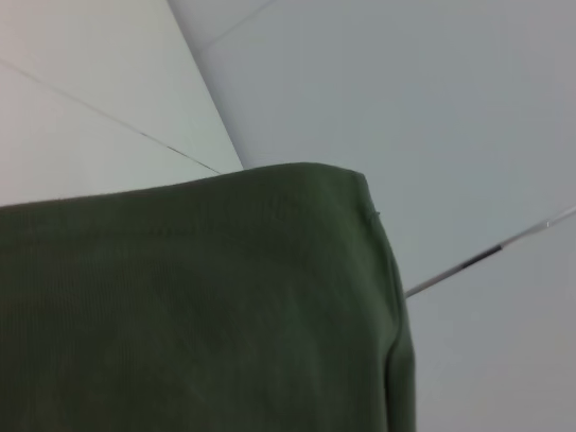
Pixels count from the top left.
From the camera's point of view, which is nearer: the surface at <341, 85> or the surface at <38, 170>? The surface at <38, 170>.
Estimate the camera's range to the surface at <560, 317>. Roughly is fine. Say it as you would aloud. Five hundred eighty-seven millimetres.
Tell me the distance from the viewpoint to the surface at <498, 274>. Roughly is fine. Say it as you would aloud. Six hundred twelve millimetres.
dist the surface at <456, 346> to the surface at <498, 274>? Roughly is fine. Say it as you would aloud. Seventy-eight millimetres.
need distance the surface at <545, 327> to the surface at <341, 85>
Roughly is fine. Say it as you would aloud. Three hundred sixteen millimetres.
